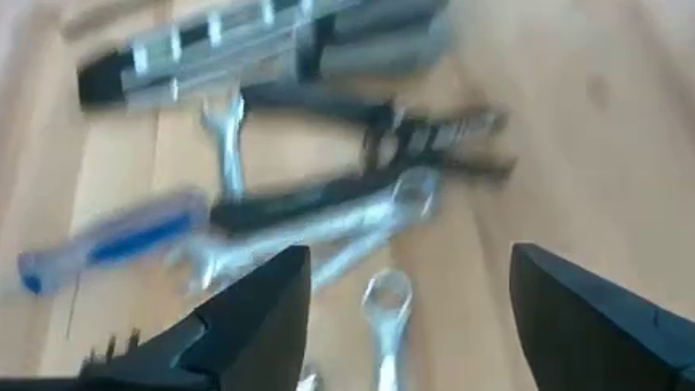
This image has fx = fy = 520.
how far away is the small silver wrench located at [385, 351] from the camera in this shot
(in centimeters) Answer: 23cm
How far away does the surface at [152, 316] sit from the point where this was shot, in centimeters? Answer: 26cm
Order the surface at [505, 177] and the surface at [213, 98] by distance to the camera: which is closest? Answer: the surface at [505, 177]
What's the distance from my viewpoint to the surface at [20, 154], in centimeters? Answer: 34cm
